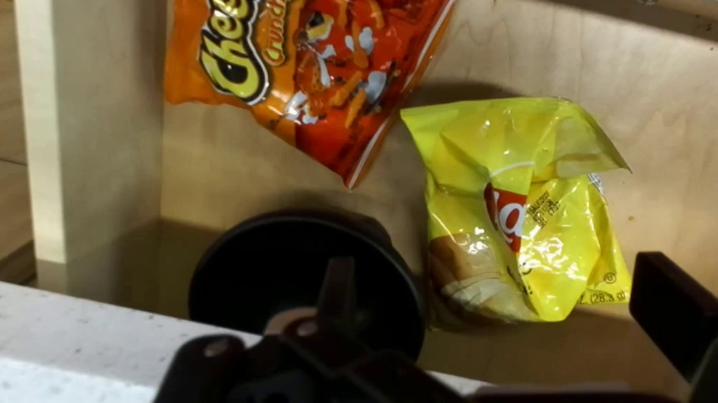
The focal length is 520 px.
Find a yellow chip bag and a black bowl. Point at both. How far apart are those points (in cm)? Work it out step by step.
Yellow chip bag: pixel (516, 151), depth ≈ 24.9 cm
Black bowl: pixel (261, 266), depth ≈ 25.4 cm
Offset across the image ≈ 13.6 cm
Depth offset = 25.4 - 24.9 = 0.5 cm
Distance = √(offset across the image² + depth offset²) = √(13.6² + 0.5²) = 13.6 cm
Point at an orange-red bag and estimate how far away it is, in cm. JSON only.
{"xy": [302, 44], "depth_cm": 23.4}
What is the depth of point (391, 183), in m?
0.29
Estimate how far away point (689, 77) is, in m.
0.28
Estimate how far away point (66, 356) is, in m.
0.17
